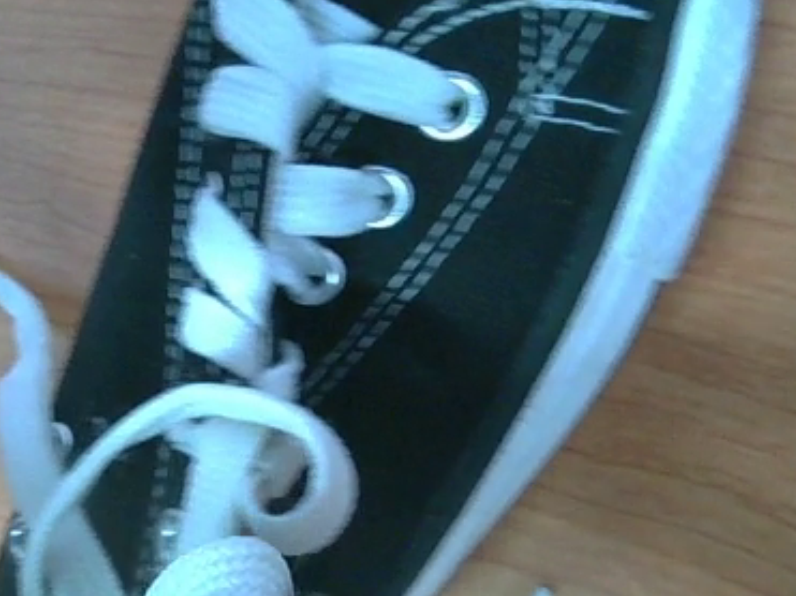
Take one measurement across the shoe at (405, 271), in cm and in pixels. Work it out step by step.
Physical size ≈ 8.7 cm
Edges: (159, 99), (591, 401)
Size in the image = √((591 − 159)² + (401 − 99)²) = 527 px
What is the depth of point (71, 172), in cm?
20.0
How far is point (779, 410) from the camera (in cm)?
12.2
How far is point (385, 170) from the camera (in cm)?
12.4
